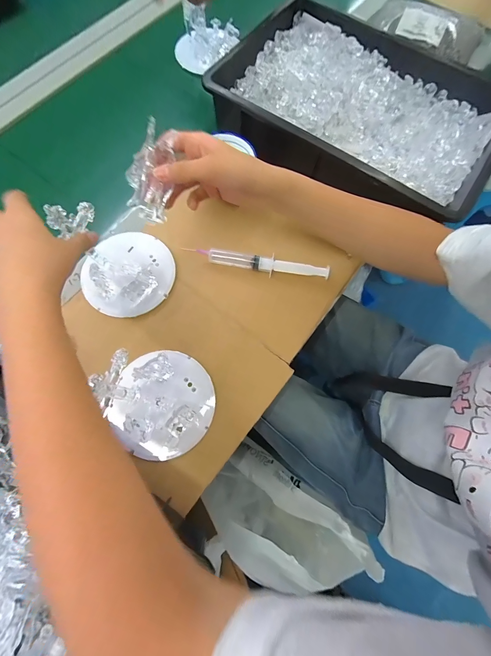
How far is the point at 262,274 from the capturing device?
1.363 ft

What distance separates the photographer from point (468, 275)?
11.15 inches

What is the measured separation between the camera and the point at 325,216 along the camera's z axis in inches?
12.23

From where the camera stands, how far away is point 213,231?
0.412m

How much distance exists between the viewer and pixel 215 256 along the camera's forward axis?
1.345 feet

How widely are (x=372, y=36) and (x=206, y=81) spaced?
28.6 cm

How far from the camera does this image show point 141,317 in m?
0.392

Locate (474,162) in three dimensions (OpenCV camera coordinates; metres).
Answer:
(0.340, -0.245, 0.420)

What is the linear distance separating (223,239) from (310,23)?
1.379ft

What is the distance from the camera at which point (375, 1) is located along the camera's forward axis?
0.724 m

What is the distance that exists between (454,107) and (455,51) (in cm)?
14.5

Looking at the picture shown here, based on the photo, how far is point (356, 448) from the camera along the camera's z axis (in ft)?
1.425

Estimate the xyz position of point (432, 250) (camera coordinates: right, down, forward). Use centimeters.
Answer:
(20.1, -8.4, 30.4)

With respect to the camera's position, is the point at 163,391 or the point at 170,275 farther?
the point at 170,275

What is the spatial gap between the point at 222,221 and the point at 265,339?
182 millimetres

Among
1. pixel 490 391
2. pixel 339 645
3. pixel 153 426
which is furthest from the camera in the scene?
pixel 153 426

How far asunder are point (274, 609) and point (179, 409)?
9.34 inches

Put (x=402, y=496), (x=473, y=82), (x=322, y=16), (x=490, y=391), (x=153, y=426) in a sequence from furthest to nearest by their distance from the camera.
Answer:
(x=322, y=16) > (x=473, y=82) > (x=402, y=496) > (x=153, y=426) > (x=490, y=391)

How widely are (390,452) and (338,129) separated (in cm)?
52.5

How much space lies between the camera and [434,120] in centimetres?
44.7

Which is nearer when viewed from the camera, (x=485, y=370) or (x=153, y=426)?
(x=485, y=370)

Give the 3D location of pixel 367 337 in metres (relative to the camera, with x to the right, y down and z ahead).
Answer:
(0.220, 0.018, 0.511)
